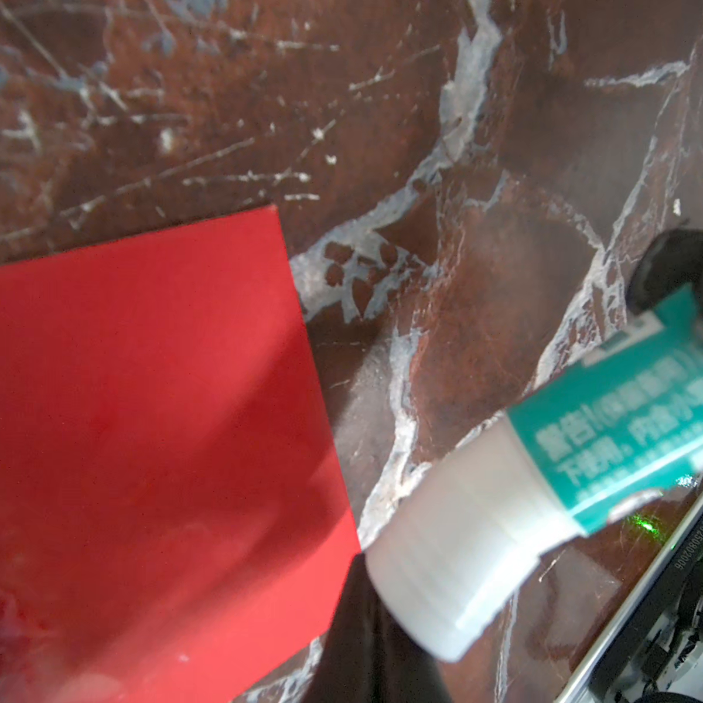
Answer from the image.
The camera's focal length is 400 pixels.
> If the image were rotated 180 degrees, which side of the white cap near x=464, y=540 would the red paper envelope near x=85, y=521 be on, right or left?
right
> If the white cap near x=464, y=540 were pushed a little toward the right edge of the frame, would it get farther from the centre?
yes
